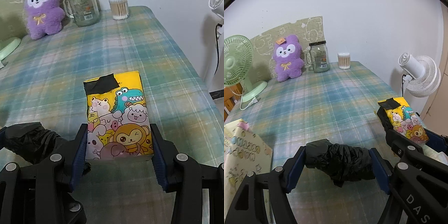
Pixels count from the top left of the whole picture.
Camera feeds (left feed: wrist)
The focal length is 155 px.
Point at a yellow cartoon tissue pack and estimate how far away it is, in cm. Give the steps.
Location: (118, 117)
Endpoints: (87, 117), (147, 113)
Size in the image = √((147 - 87)² + (117 - 113)²) = 60 px
Actual size ≈ 4.6 cm
Distance = focal length × actual size / size in the image = 155 × 4.6 / 60 = 11.9 cm
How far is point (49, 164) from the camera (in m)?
0.069
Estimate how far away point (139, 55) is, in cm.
28.9
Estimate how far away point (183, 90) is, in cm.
21.3
